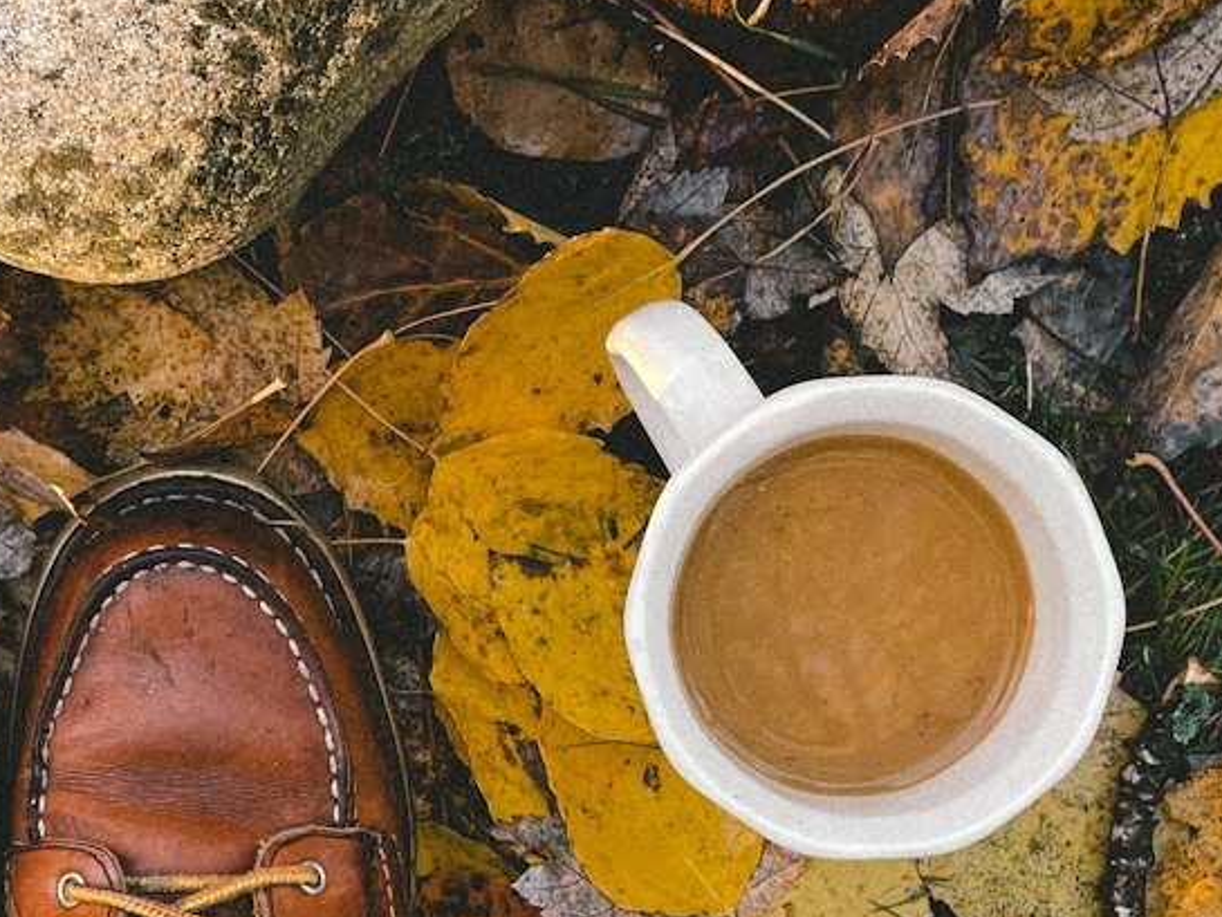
The white ceramic mug is at a depth of 44.7 centimetres.
The picture puts the surface at x=633, y=198 at a depth of 55.0 centimetres.
The z-distance from the camera to the surface at x=790, y=525 is 47.8 centimetres.
Along the camera's viewing axis, the surface at x=967, y=1 is 51.9 centimetres out.
The z-distance from the camera to the surface at x=1171, y=678 is 54.4 centimetres.
The direct distance between the surface at x=633, y=198 and the white ceramic mug at pixel x=931, y=418 works out to 13.3 centimetres.
